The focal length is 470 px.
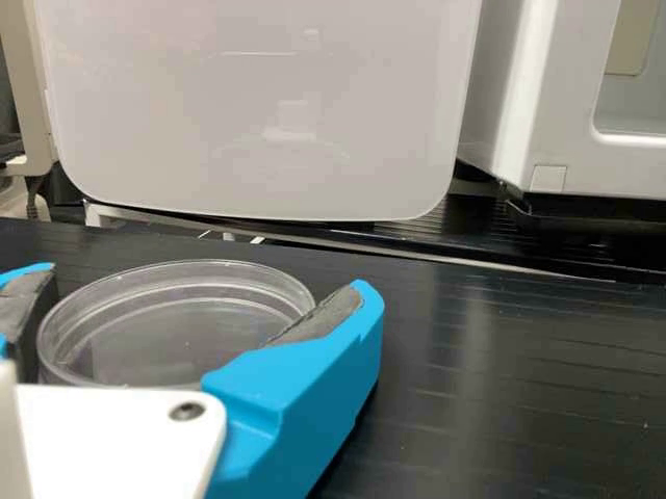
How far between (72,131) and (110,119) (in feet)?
0.103

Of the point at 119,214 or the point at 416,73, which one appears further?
the point at 119,214

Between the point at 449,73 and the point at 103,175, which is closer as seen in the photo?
the point at 449,73

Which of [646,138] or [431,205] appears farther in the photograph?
[431,205]

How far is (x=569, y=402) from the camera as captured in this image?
0.170 meters

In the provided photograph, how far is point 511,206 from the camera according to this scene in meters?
0.306

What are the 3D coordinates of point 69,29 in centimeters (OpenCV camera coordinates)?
(-16.9, -14.1, 30.2)

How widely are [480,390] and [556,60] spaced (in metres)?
0.193

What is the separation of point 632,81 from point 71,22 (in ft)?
1.768

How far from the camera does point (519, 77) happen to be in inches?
11.44

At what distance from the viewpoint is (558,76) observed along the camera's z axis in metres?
0.265

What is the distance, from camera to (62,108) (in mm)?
326

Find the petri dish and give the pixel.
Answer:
(172, 333)

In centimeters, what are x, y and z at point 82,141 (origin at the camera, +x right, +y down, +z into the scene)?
(-17.8, -7.6, 33.6)

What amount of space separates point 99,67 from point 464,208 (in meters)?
0.297

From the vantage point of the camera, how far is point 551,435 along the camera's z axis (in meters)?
0.154

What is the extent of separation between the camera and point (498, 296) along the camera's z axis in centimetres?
24.0

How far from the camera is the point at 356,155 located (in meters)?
0.322
